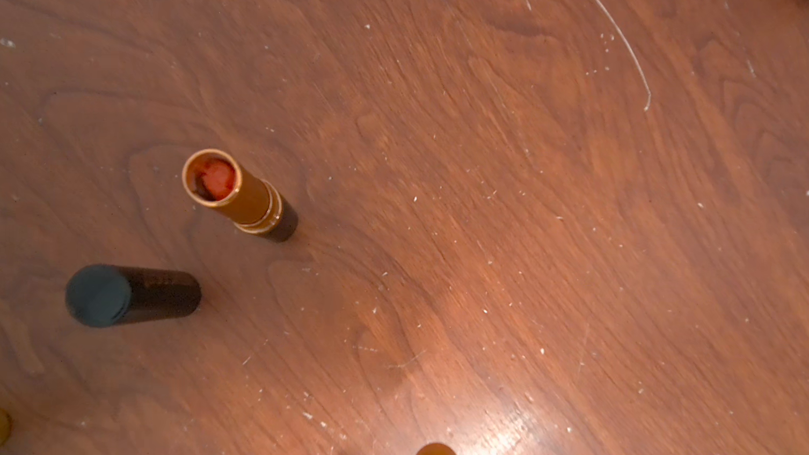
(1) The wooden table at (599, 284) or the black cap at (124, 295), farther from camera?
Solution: That would be the wooden table.
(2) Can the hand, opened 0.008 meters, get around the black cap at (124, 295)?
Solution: No
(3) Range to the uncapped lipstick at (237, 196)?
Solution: I'd estimate 0.115 meters.
